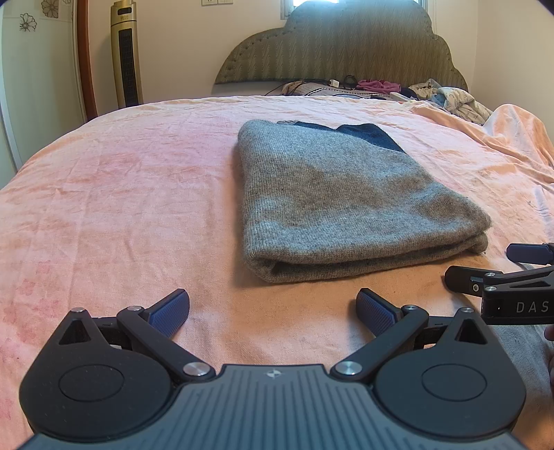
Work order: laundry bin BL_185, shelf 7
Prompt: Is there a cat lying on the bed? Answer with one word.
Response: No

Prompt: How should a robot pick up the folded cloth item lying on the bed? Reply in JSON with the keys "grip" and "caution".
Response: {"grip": "pinch through all the folded layers and lift slowly", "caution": "avoid grabbing the bedspread underneath or letting the folds come undone"}

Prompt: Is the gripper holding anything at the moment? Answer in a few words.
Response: No, it's holding nothing.

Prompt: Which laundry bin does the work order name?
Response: The work order names laundry bin BL_185.

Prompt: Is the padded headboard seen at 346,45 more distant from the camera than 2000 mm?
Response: No.

